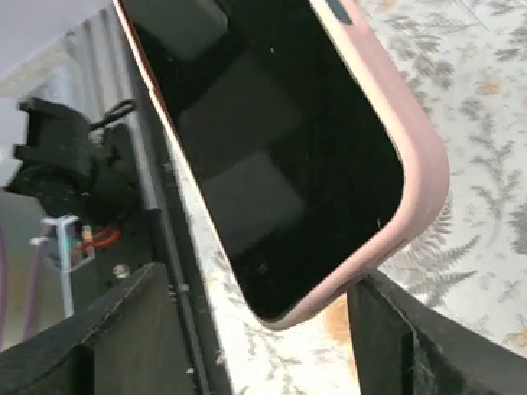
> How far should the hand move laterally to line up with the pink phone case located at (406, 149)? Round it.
1 inch to the right.
